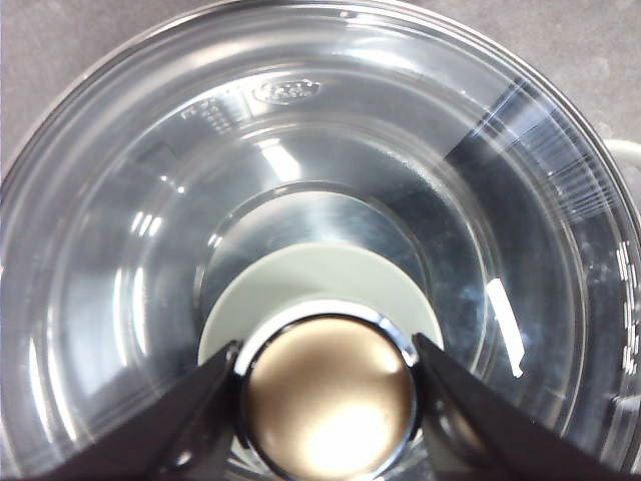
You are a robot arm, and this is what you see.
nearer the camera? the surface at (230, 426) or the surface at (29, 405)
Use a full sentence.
The nearer to the camera, of the surface at (230, 426) and the surface at (29, 405), is the surface at (230, 426).
